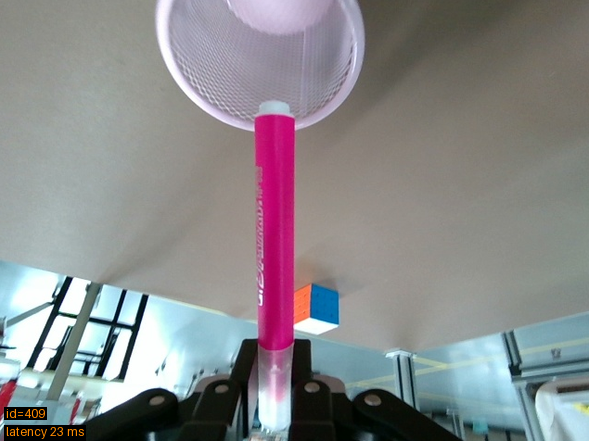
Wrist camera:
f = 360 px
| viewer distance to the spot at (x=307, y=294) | 572 mm |
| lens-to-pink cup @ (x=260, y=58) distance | 208 mm |
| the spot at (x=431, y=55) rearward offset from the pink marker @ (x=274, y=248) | 119 mm |
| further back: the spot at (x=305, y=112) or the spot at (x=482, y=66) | the spot at (x=482, y=66) |
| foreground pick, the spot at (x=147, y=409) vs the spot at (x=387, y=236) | the spot at (x=147, y=409) |
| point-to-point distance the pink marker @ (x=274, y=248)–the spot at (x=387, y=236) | 345 mm |
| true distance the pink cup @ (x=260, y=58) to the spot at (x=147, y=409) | 183 mm |
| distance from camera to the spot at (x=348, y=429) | 105 mm |
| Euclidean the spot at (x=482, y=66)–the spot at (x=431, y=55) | 40 mm |
